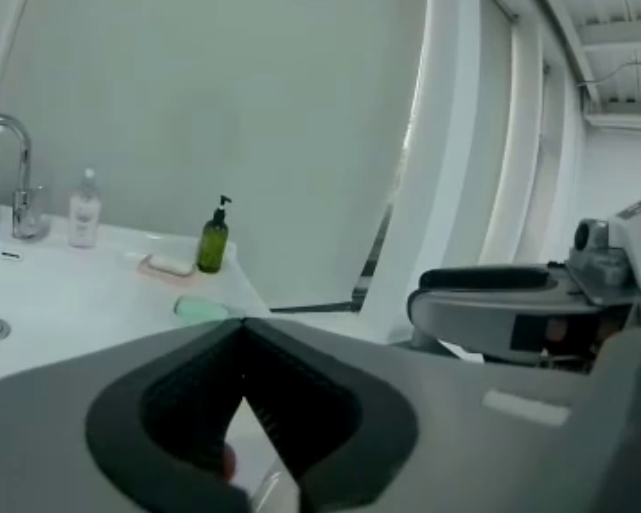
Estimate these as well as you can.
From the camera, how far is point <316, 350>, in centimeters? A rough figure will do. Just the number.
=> 8
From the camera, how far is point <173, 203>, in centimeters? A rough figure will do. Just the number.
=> 73
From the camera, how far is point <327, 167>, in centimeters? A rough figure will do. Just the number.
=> 101
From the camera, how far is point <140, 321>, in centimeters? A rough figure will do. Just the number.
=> 44
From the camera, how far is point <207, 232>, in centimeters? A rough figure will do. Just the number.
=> 57
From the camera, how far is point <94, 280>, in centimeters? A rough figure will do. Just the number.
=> 43
